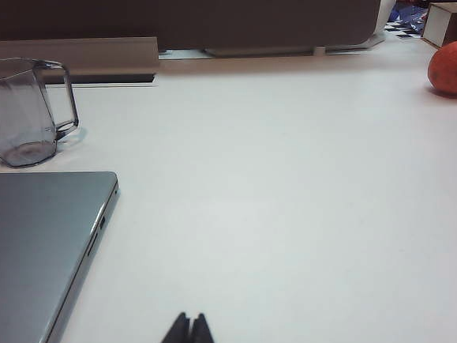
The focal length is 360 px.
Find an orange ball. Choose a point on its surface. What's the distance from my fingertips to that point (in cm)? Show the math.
Where the fingertips would meet: pixel (192, 328), depth ≈ 9.6 cm
Orange ball: pixel (452, 66), depth ≈ 51.7 cm
Forward = object depth - fingertip depth = 51.7 - 9.6 = 42.1 cm
Right of the fingertips ≈ 33.4 cm
Down from the fingertips ≈ -21.2 cm
Total distance = sqrt(forward^2 + right^2 + down^2) = sqrt(42.1^2 + 33.4^2 + (-21.2)^2) = 57.8 cm
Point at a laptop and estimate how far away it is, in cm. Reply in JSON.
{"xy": [28, 253], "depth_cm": 26.9}
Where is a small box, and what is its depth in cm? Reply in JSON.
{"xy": [447, 22], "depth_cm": 73.0}
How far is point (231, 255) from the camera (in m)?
0.289
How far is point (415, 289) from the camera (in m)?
0.259
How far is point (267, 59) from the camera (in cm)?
71.9
